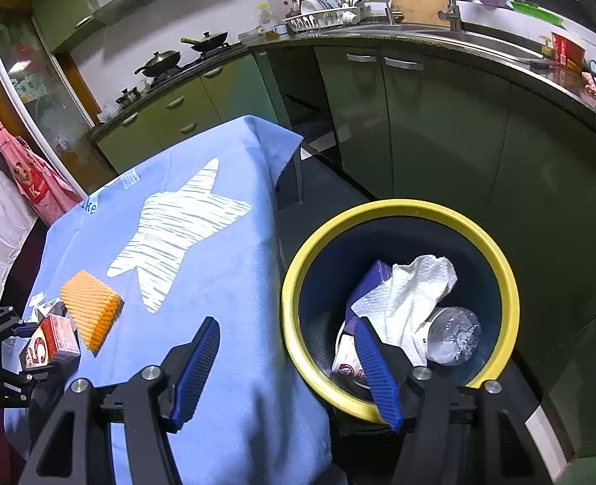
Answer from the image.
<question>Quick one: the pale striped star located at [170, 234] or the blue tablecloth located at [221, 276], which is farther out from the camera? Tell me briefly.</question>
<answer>The pale striped star is further away.</answer>
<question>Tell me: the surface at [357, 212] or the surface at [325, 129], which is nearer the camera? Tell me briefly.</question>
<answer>The surface at [357, 212] is in front.</answer>
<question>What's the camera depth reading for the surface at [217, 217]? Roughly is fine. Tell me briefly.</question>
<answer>Roughly 27 cm from the viewpoint.</answer>
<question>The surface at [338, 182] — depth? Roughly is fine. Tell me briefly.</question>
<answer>Estimated at 136 cm.</answer>
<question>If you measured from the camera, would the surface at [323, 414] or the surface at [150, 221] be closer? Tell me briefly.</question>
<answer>Should be the surface at [323, 414].</answer>
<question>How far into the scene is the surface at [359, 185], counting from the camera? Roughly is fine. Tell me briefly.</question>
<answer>It's roughly 130 cm from the lens.</answer>
